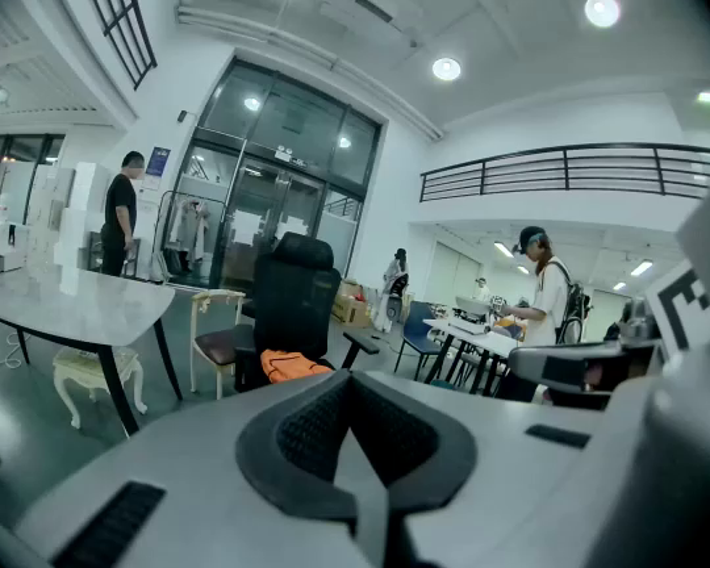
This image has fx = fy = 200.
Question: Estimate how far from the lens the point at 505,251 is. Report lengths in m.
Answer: Approximately 4.10 m

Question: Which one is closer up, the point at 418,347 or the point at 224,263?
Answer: The point at 418,347

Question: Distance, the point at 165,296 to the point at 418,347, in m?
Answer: Approximately 1.98 m

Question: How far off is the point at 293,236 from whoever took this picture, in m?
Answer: Approximately 1.06 m

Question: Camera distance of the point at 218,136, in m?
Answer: Approximately 2.40 m

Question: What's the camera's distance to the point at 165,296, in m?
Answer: Approximately 0.69 m

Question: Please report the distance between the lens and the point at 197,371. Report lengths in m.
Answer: Approximately 1.23 m

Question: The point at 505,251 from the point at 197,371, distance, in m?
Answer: Approximately 5.77 m

